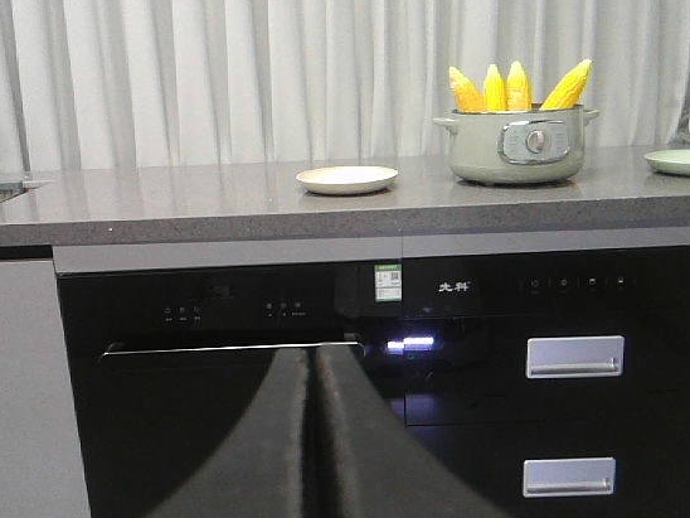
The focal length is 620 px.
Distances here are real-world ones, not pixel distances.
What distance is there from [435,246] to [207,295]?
38.9 centimetres

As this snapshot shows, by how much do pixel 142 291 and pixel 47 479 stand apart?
39.9 centimetres

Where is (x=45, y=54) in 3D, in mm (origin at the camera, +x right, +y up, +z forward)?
(-754, 515, 1522)

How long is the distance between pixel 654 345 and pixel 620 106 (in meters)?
0.74

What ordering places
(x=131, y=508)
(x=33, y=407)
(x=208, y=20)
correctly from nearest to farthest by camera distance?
(x=33, y=407), (x=131, y=508), (x=208, y=20)

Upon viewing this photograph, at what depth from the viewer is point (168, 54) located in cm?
154.4

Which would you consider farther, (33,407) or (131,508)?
(131,508)

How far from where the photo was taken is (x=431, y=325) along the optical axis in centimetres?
107.8

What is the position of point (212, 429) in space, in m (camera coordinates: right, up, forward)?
(-0.234, -0.299, 1.102)

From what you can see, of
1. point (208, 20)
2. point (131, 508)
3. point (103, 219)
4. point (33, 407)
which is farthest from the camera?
point (208, 20)

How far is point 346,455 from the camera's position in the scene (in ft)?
0.27

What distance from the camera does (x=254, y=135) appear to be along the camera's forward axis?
62.44 inches

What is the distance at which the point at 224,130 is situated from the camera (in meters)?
1.61

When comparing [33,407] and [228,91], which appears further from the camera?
[228,91]

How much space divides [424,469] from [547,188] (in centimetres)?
110.1

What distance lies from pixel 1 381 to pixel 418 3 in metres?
1.22

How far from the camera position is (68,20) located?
1495 mm

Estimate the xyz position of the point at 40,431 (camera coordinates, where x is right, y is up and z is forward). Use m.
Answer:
(-0.533, -0.302, 1.085)

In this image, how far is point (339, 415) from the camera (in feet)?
0.30

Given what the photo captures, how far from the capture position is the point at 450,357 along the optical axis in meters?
1.10

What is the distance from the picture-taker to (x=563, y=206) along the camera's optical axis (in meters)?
1.01

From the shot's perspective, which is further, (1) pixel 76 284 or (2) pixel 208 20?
(2) pixel 208 20

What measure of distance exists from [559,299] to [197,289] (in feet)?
1.99
